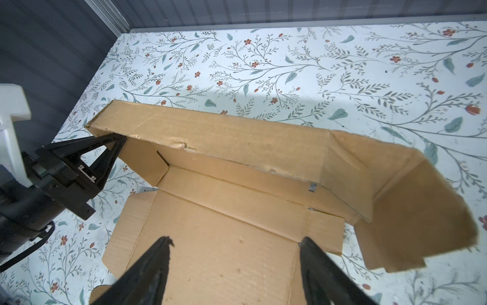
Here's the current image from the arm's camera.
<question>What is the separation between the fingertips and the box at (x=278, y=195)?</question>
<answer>0.193 metres</answer>
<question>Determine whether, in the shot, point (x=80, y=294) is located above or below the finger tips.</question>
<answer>below</answer>
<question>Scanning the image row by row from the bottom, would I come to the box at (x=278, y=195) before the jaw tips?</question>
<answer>no</answer>
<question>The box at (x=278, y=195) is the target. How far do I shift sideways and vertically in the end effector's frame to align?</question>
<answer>right 0.072 metres / down 0.097 metres</answer>
